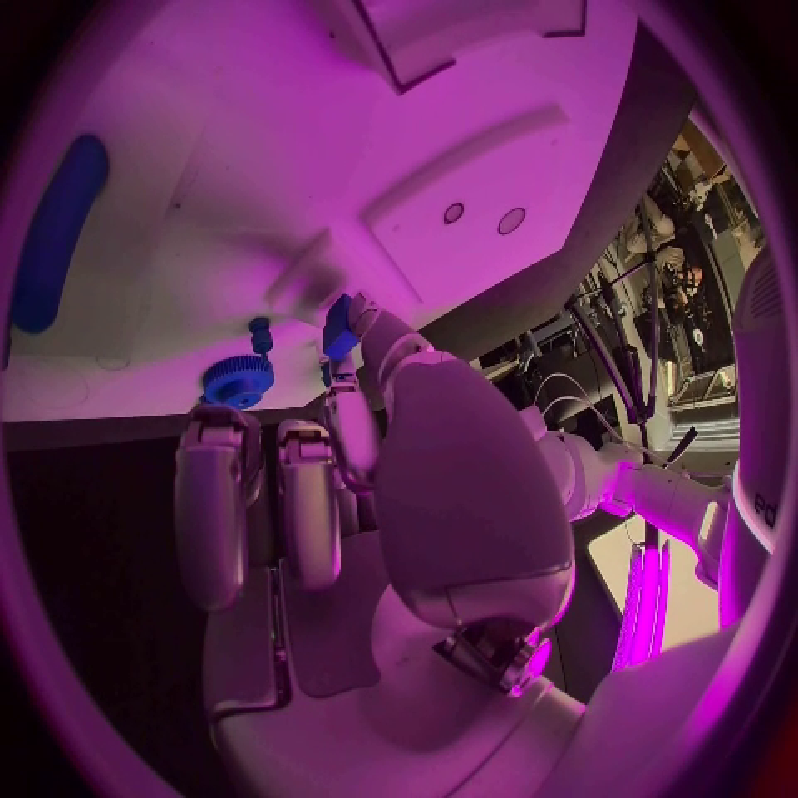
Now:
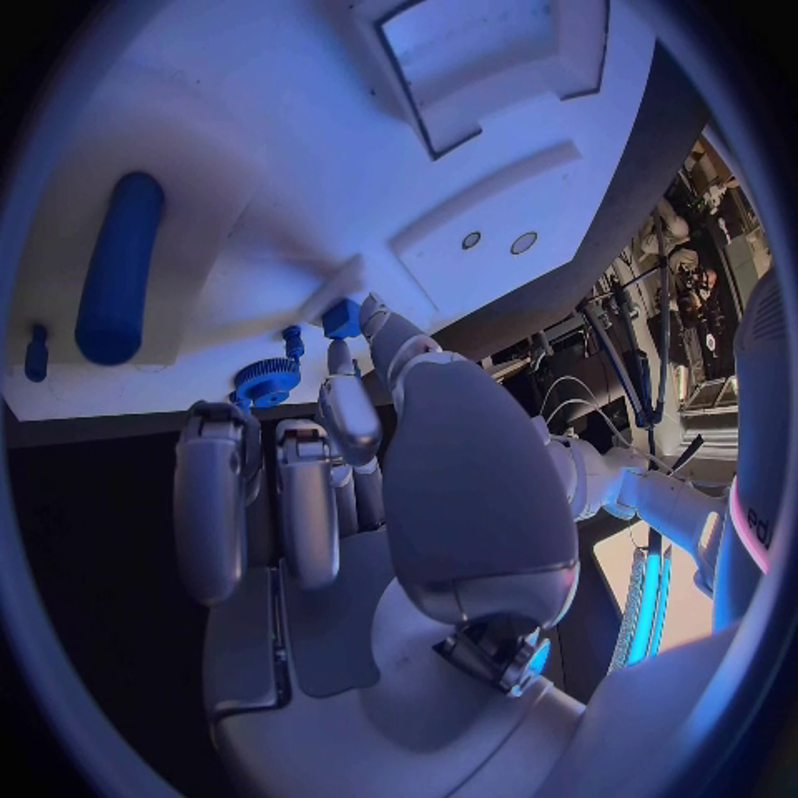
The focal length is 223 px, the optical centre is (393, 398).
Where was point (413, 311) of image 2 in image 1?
[393, 301]
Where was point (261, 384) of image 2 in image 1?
[231, 384]
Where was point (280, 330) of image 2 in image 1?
[246, 321]
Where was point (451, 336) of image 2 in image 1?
[437, 333]
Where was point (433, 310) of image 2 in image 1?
[415, 300]
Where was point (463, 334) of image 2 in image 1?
[449, 332]
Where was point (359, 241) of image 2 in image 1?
[326, 213]
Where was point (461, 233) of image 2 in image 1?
[442, 204]
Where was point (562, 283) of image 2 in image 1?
[551, 276]
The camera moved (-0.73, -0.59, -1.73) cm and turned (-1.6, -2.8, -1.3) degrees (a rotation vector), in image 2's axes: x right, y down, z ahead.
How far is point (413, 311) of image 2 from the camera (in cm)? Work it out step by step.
Match in image 1: (393, 301)
Lens distortion: too large to triangulate
Depth ≈ 17.8 cm
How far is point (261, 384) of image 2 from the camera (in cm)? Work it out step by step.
Match in image 1: (231, 384)
Lens distortion: too large to triangulate
Depth ≈ 17.0 cm
